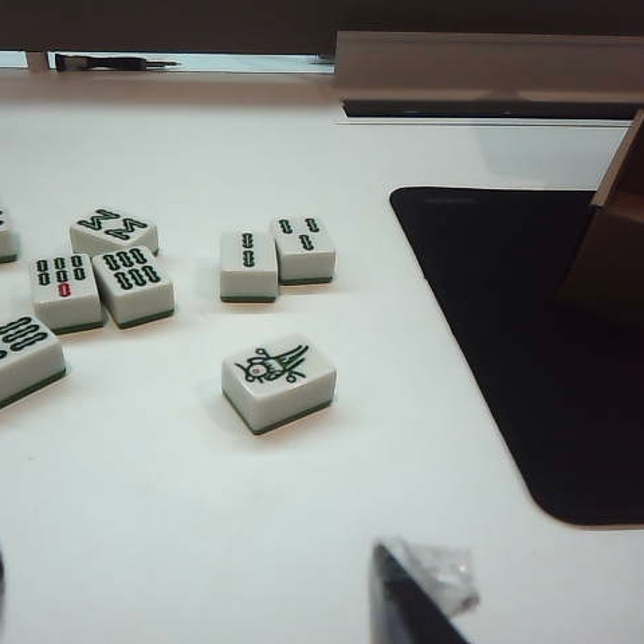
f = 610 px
[INFO] left/right shift for the box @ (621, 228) (inches): 7.8 right
[INFO] the bird-marked tile side relative to gripper (left/right): right
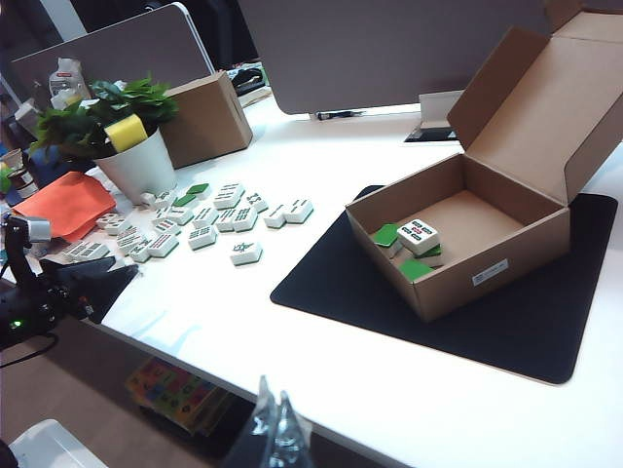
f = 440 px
[INFO] left/right shift for the paper box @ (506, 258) (inches): 7.9 right
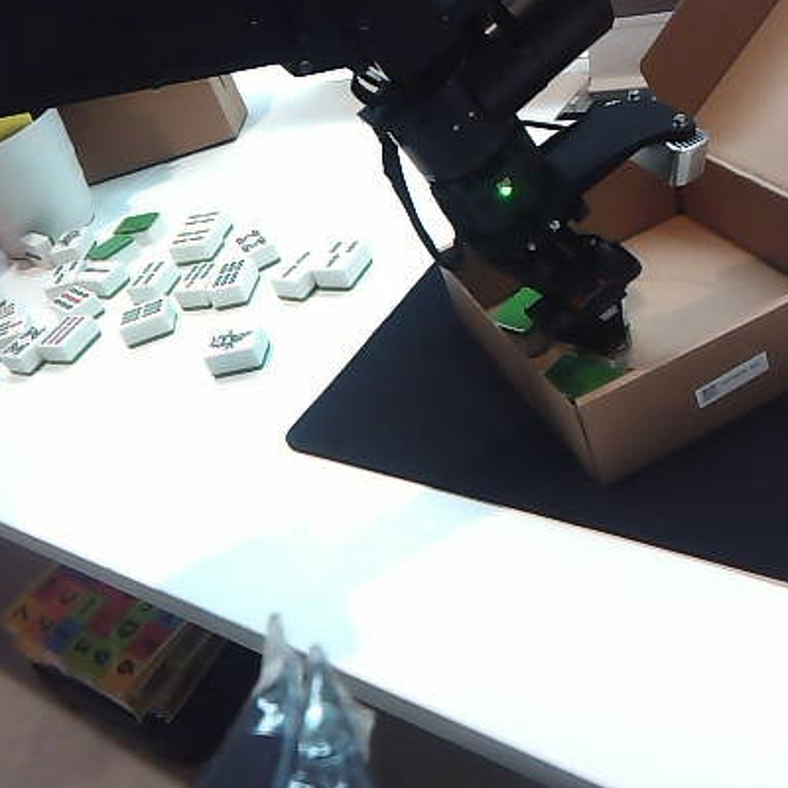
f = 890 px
[INFO] left/right shift for the box @ (767, 320) (inches): 7.7 right
